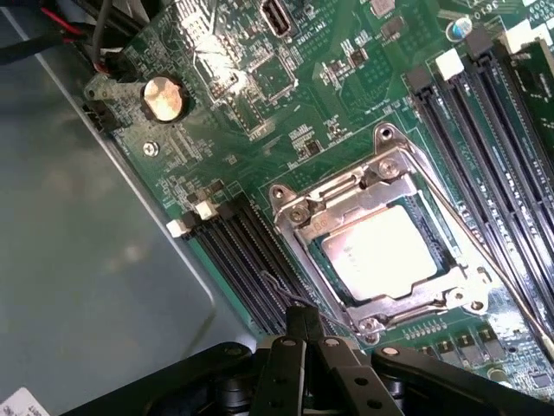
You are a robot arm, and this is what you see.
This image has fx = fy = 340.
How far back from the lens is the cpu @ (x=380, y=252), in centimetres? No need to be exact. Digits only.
16

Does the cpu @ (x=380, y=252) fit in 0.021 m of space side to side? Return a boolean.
false

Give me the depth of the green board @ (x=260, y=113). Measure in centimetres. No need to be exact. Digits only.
16

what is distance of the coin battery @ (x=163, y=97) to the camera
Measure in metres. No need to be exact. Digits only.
0.16

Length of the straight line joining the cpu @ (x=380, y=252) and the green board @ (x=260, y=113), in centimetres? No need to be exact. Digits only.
8

